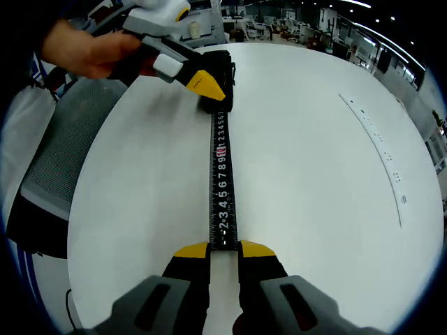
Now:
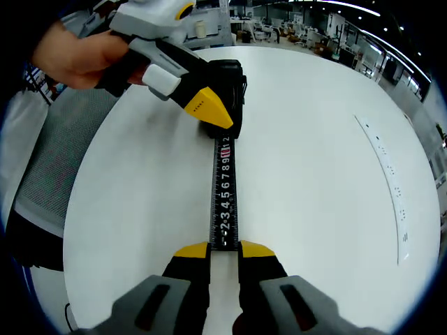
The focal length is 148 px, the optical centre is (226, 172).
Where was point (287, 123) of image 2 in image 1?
[275, 103]
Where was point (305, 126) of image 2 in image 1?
[292, 106]
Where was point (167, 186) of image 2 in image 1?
[171, 157]
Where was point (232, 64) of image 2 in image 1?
[222, 53]
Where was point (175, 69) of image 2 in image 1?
[178, 57]
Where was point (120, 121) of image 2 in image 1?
[125, 113]
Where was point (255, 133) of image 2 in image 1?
[247, 112]
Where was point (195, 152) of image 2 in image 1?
[195, 129]
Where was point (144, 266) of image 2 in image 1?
[146, 232]
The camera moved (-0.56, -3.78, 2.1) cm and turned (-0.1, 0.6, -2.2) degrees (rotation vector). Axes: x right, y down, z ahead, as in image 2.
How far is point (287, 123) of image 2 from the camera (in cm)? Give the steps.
Same point in image 1: (275, 103)
Lens distortion: too large to triangulate
Depth ≈ 19.4 cm
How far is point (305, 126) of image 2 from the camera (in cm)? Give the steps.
Same point in image 1: (292, 106)
Lens distortion: too large to triangulate
Depth ≈ 19.0 cm
